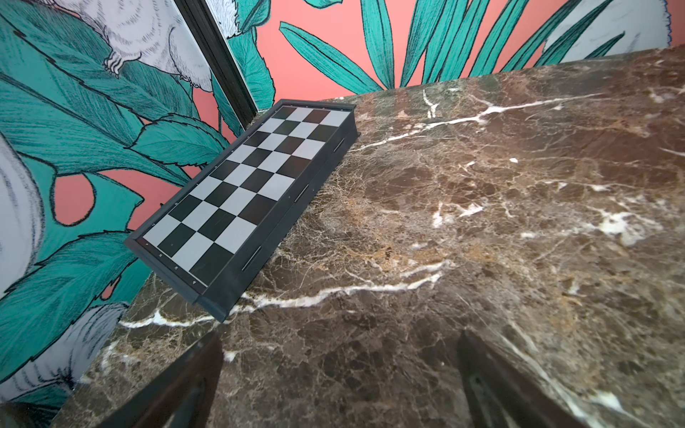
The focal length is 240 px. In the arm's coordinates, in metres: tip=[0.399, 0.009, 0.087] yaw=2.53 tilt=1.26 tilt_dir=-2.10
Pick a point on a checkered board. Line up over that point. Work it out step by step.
Checkered board: at (210, 230)
Going straight down, the gripper lands at: (363, 384)
Gap right in the picture ≈ -0.121 m
Gap up in the picture ≈ 0.103 m
Picture right, in the arm's axes = (cos(yaw), sin(yaw)) = (cos(2.53), sin(2.53)) = (-0.819, 0.574)
Picture up, in the arm's axes = (-sin(yaw), cos(yaw)) = (-0.574, -0.819)
Move = gap right × picture right + gap up × picture up = -0.121 × (-0.819, 0.574) + 0.103 × (-0.574, -0.819) = (0.040, -0.154) m
Goal = tip + move = (0.399, 0.009) + (0.040, -0.154) = (0.439, -0.145) m
Distance to move = √(0.040² + (-0.154)²) = 0.159 m
Lined up already (within 0.02 m)? 0.159 ≥ 0.02, so no
